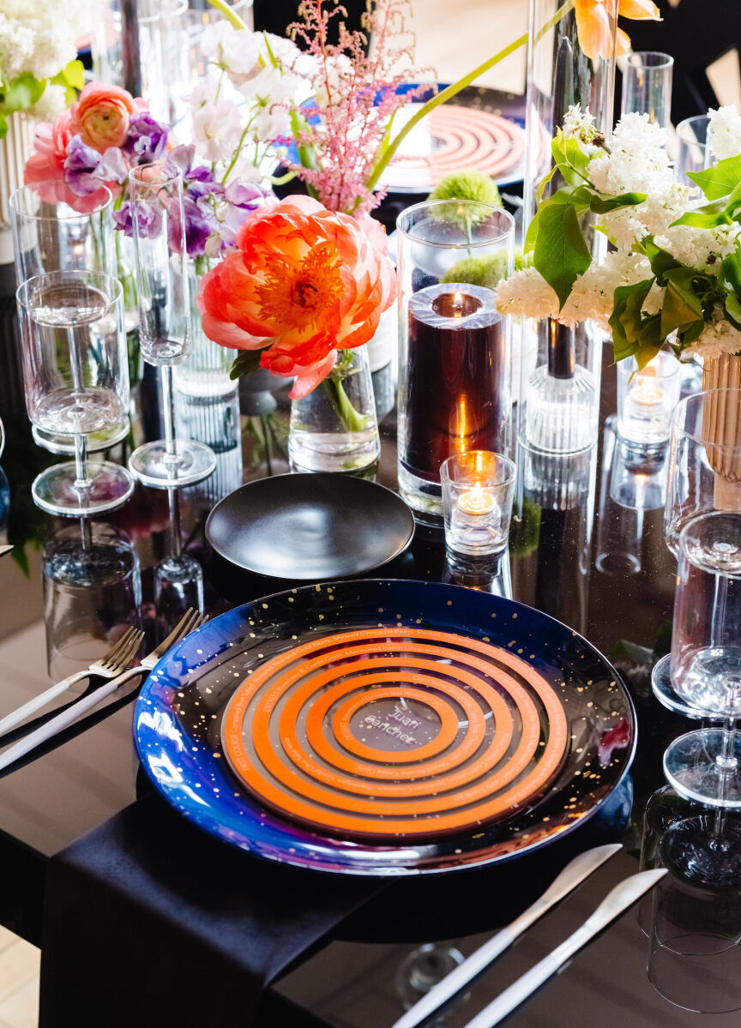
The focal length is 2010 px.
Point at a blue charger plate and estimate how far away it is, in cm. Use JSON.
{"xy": [405, 613], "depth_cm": 136.0}
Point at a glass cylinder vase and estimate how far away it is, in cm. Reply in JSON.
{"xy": [452, 339], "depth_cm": 147.0}
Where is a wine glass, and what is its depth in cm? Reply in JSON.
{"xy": [162, 315], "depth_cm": 145.3}
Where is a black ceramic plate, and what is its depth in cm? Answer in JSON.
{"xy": [310, 526], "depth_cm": 148.0}
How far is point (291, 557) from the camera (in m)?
1.447
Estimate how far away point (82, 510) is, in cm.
151.7
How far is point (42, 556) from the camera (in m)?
1.472
